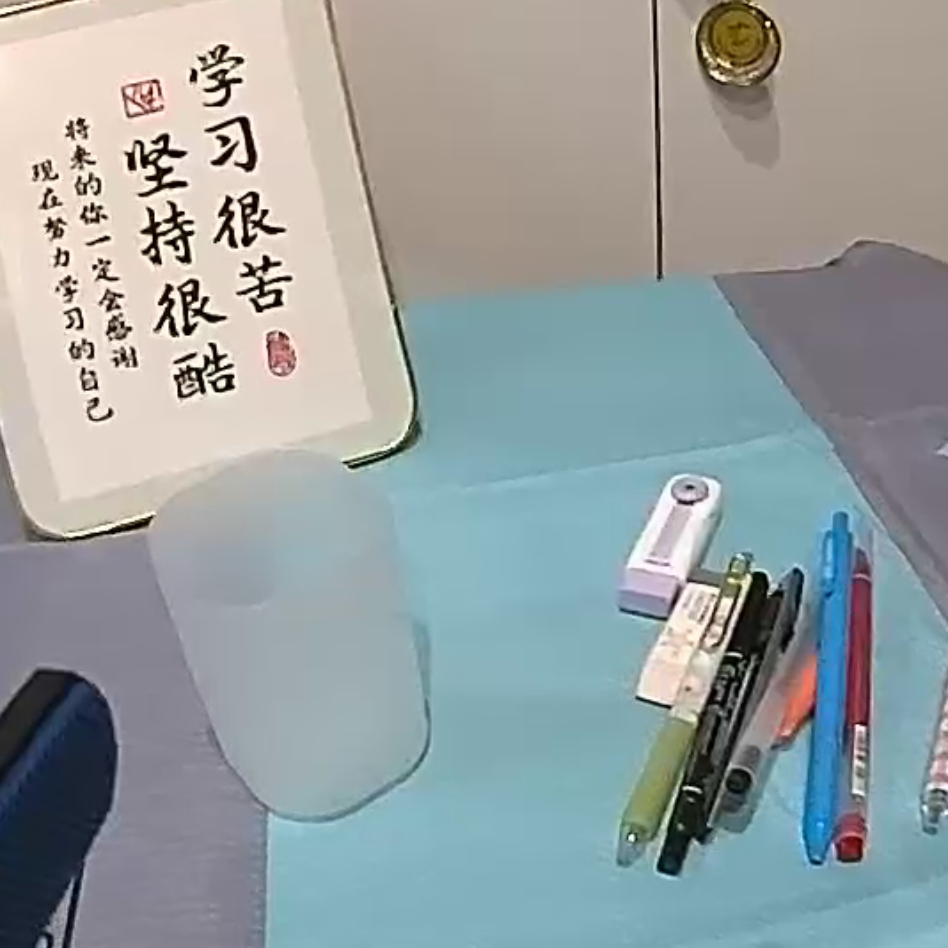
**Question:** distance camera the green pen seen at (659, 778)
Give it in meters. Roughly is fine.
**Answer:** approximately 0.33m

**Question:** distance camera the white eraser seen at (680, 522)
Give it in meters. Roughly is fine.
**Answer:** approximately 0.43m

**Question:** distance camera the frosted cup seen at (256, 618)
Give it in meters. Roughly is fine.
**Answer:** approximately 0.28m

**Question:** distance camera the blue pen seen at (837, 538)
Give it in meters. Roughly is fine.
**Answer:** approximately 0.39m

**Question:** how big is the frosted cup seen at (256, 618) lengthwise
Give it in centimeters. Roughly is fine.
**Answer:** approximately 11cm

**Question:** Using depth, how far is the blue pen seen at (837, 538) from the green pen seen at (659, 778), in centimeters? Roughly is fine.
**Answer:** approximately 12cm

